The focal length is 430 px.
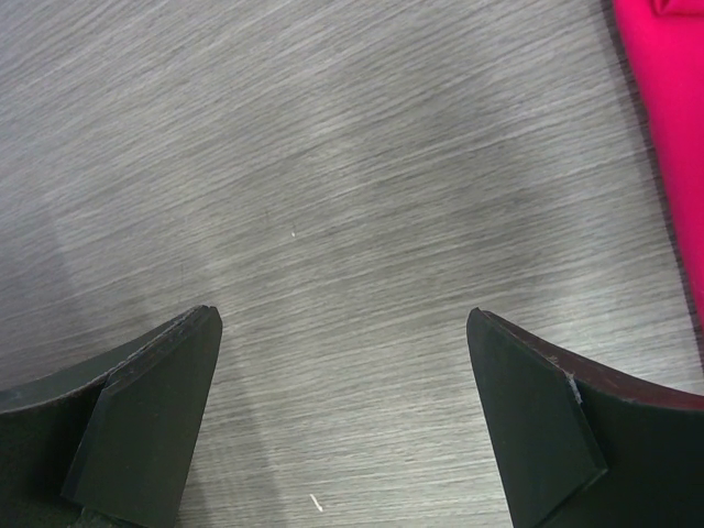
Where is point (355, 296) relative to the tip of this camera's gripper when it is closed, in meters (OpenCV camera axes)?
(0.005, -0.003, 0.068)

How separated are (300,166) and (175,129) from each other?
3.19 inches

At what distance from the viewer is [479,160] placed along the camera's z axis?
0.19 metres

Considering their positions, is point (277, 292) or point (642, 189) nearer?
point (642, 189)

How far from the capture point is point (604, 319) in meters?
0.18

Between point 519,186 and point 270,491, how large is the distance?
0.21 metres

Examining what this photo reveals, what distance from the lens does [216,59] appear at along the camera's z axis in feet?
0.76

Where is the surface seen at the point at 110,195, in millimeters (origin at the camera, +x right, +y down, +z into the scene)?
(-147, -43, 260)

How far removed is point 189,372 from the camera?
122 mm

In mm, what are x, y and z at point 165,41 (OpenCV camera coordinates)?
(-105, -126, 239)

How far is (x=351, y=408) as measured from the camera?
22.4 cm

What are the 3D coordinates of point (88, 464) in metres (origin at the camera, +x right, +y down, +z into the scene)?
(-0.046, 0.035, 0.074)

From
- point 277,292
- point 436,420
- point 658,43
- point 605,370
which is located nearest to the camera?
point 605,370

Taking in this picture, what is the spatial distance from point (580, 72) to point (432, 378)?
15.0cm

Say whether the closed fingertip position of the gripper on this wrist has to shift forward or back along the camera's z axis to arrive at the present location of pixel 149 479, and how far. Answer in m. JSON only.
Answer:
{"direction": "back", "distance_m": 0.052}

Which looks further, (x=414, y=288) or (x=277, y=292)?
(x=277, y=292)

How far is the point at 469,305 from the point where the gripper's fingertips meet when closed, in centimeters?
7.7

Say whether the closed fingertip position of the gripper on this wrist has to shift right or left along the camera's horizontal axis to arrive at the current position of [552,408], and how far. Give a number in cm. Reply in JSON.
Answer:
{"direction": "right", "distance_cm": 4.5}

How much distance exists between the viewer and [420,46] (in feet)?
0.65

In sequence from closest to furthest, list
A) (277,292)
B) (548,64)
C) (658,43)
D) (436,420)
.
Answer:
(658,43), (548,64), (436,420), (277,292)

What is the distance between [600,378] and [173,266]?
0.745ft

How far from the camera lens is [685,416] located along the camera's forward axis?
0.181ft

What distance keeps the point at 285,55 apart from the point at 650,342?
215 millimetres

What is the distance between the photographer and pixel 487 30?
18.8cm

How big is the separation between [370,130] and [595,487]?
0.567 ft

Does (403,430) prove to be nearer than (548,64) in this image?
No

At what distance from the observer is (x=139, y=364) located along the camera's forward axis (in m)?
0.09
